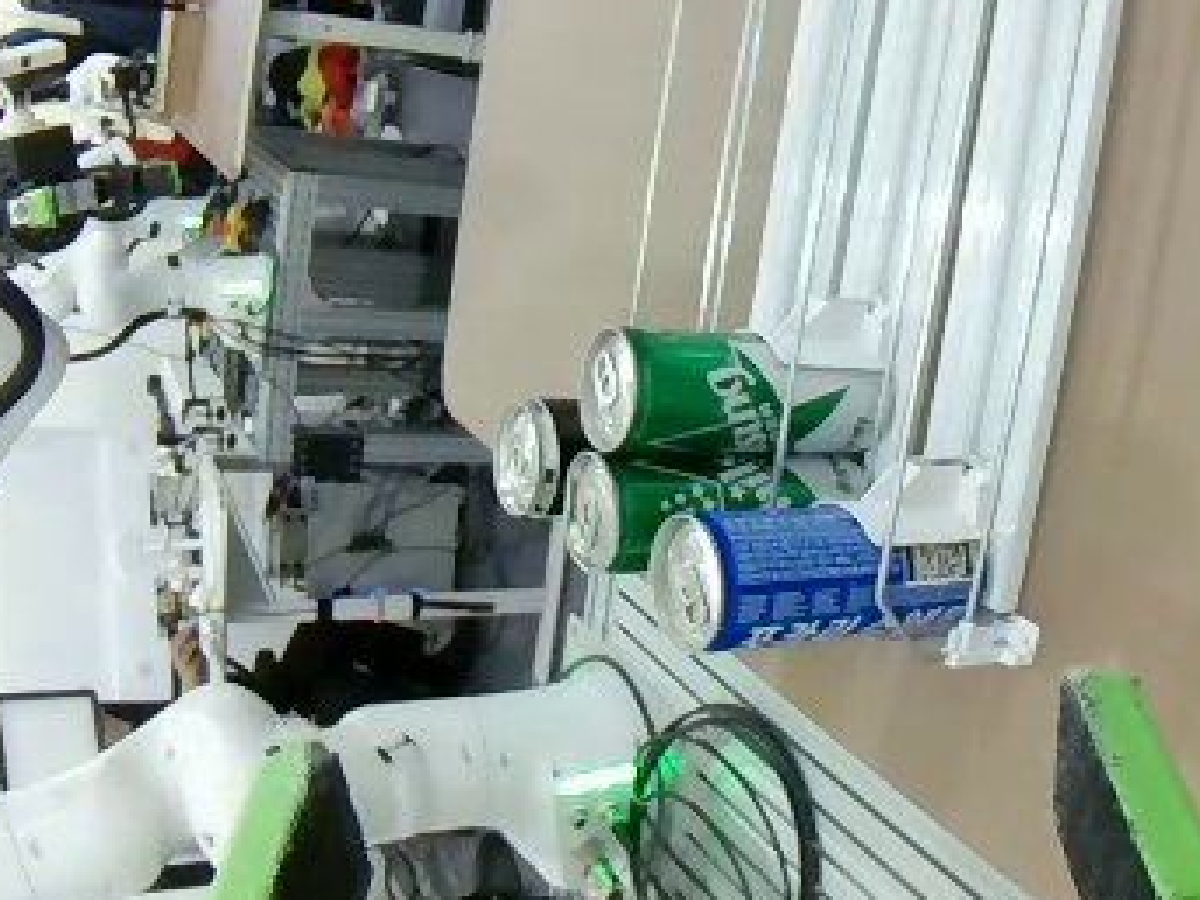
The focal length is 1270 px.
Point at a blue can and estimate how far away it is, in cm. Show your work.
Position in the image: (743, 579)
Endpoints: (811, 509), (819, 638)
Size in the image = sqrt((819 - 811)^2 + (638 - 509)^2) = 129 px
True size ≈ 4.8 cm
Distance from the camera = focal length * true size / size in the image = 1270 * 4.8 / 129 = 47.3 cm
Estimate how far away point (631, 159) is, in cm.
81.4
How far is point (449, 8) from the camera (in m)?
3.08
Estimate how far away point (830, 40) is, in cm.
62.7
